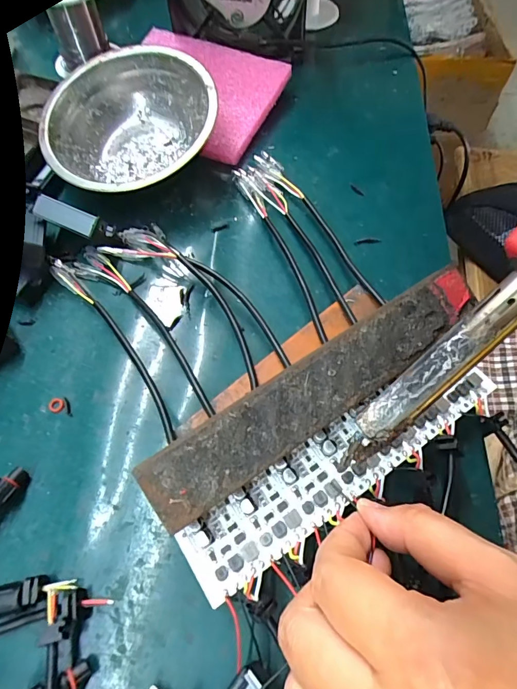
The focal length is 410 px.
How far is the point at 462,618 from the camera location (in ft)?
0.37

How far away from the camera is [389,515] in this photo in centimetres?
16.5

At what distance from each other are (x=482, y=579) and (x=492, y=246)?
0.49 metres

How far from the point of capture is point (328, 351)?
196mm

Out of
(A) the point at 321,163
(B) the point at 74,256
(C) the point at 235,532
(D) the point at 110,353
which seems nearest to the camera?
(C) the point at 235,532

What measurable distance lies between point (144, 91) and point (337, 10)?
9.62 inches

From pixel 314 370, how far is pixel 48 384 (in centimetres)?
16.0

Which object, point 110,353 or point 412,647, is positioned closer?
point 412,647

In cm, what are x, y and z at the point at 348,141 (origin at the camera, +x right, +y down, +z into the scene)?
(7.5, -16.9, 33.9)

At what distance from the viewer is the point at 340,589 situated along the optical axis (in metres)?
0.13

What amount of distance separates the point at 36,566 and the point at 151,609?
0.200 ft

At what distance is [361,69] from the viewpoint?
1.258 ft

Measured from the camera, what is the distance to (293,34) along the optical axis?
0.36 metres

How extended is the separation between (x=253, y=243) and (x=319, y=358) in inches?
4.95

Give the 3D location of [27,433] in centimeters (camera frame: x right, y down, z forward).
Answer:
(-13.0, 5.0, 23.0)

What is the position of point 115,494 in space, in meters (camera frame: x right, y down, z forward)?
(-0.075, 0.078, 0.213)

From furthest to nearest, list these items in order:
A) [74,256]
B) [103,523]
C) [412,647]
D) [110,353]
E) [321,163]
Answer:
[321,163], [74,256], [110,353], [103,523], [412,647]

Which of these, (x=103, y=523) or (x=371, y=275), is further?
(x=371, y=275)

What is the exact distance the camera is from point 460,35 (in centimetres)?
95.2

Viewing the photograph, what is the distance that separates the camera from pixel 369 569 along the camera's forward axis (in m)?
0.14

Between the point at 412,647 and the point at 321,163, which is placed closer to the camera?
the point at 412,647

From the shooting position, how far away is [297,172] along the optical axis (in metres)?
0.32

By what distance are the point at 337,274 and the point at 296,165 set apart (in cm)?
10.8
